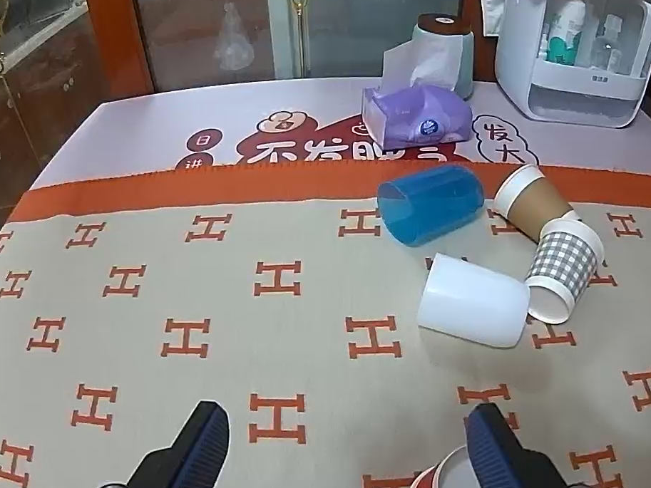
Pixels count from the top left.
| width (the blue plastic cup) | 7.1 cm |
| shallower of the blue plastic cup and the purple tissue pack at (414, 116) | the blue plastic cup |
| measured distance the orange-and-beige patterned table cloth at (140, 287) to the purple tissue pack at (414, 116) | 41.5 cm |
